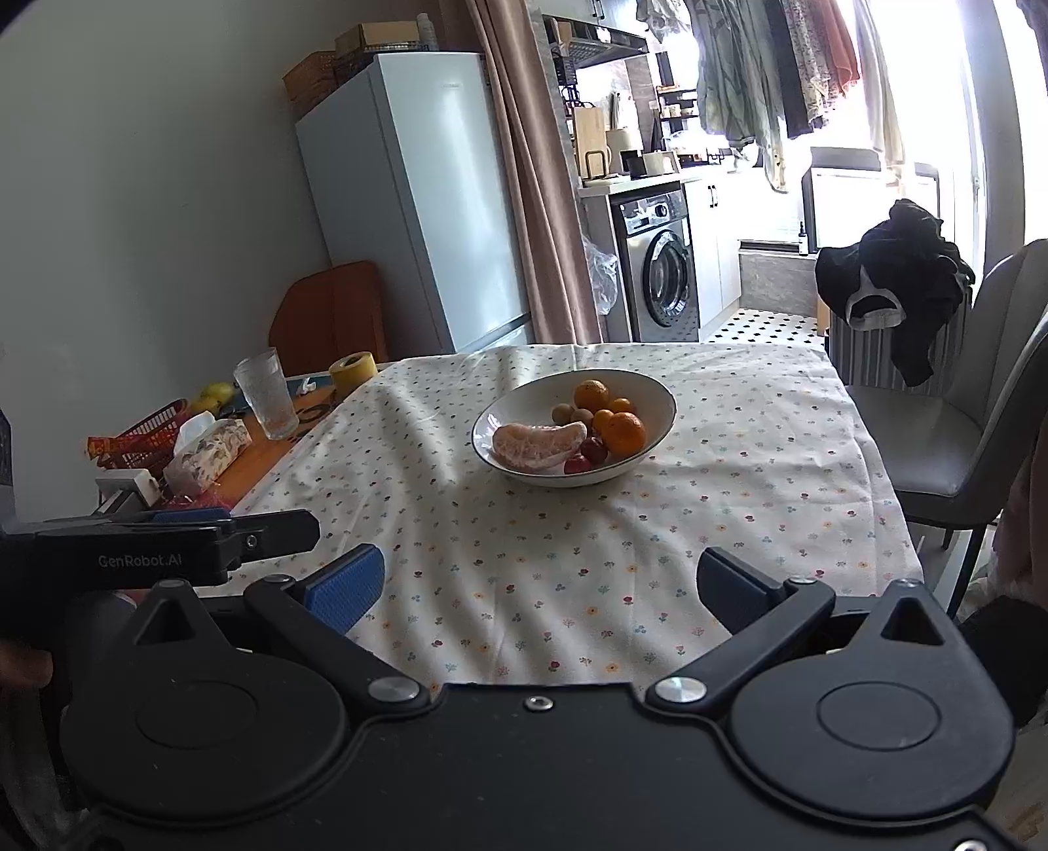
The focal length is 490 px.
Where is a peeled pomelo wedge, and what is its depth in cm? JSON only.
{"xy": [538, 444], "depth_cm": 46.5}
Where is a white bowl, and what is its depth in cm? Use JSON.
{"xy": [655, 392], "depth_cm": 50.0}
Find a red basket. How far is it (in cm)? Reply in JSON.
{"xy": [148, 434], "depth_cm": 64.1}
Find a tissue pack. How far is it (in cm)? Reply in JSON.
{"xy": [208, 451], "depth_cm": 60.1}
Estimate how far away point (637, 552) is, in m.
0.358
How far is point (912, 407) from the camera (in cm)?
90.0
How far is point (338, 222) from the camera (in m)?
1.334
